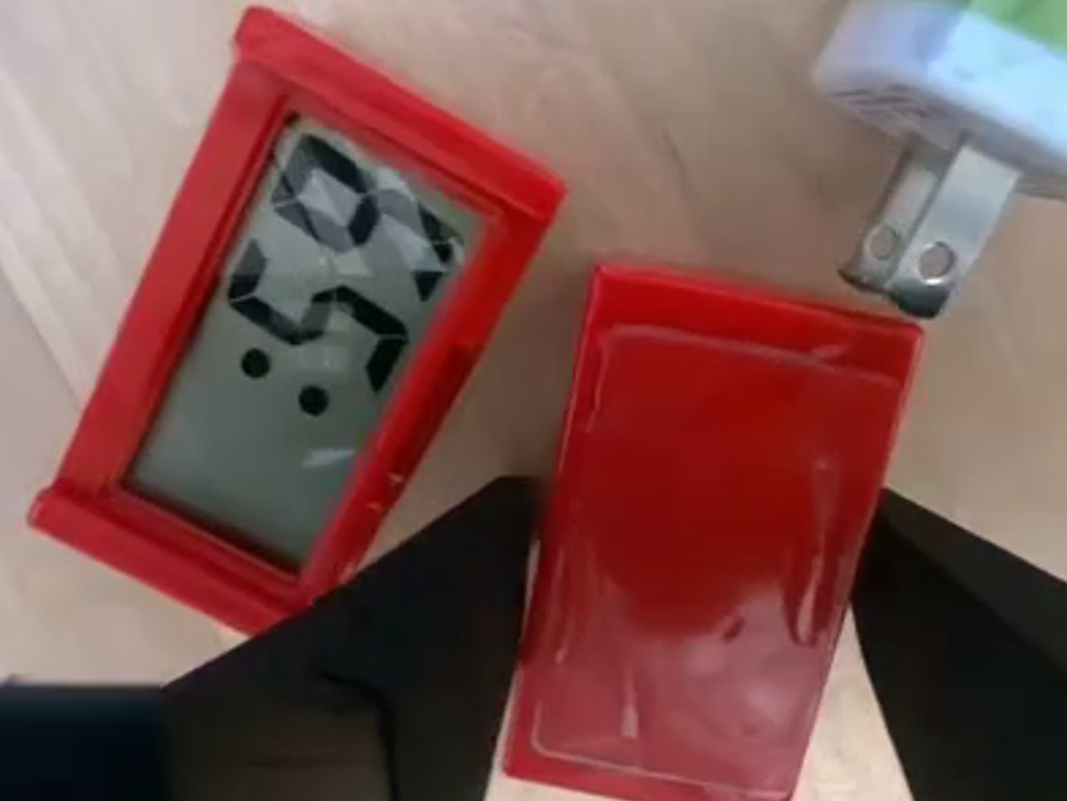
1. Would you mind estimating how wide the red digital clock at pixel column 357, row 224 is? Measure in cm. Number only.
3.5
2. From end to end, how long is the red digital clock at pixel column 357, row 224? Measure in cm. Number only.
6.0
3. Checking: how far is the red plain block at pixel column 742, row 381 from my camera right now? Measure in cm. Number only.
8.5
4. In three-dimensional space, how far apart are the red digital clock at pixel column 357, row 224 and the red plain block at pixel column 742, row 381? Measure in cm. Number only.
4.2
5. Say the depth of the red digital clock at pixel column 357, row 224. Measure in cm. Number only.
8.9
